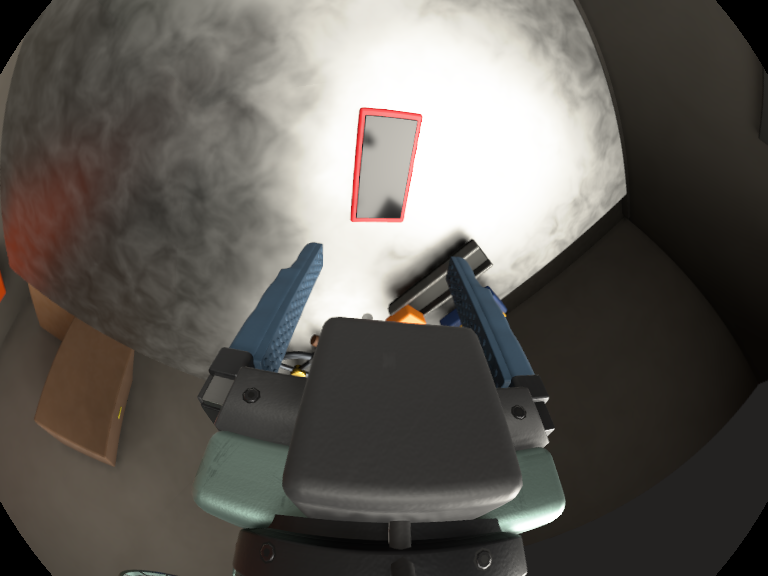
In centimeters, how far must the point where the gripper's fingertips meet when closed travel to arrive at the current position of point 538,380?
11.5

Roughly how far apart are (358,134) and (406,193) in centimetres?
9.8

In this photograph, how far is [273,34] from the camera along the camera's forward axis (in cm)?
16.1

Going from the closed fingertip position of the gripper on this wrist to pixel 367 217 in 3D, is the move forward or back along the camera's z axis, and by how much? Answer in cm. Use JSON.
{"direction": "forward", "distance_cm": 16.3}

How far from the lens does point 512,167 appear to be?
0.323 meters

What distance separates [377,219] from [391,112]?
13.9 centimetres

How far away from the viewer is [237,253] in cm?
33.4

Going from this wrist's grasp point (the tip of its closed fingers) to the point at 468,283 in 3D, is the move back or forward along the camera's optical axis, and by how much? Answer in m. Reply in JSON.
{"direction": "back", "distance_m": 0.032}

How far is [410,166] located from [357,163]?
0.210ft

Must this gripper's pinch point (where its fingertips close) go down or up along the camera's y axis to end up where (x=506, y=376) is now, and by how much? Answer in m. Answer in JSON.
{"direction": "down", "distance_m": 0.048}

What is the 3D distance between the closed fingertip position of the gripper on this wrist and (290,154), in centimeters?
19.7

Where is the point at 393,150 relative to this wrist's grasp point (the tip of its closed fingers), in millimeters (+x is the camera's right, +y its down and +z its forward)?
(9, -140, 107)

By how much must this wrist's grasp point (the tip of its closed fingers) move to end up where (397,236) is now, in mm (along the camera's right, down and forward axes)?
(18, -56, 206)

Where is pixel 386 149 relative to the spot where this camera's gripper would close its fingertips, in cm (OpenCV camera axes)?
(0.1, -14.0, 10.5)

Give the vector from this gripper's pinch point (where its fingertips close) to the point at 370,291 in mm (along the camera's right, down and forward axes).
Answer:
(-24, 23, 271)

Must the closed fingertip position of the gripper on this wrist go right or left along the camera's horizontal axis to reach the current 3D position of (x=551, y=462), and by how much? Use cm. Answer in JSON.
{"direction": "right", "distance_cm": 3.8}

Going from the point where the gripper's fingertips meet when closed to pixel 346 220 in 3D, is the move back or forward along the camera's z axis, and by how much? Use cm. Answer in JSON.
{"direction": "forward", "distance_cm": 17.2}

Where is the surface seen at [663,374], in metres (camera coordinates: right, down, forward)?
(1.915, 0.593, 1.007)

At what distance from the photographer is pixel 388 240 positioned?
1.232ft

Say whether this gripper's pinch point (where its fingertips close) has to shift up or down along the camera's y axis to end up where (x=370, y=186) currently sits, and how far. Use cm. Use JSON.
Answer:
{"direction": "up", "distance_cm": 10.5}
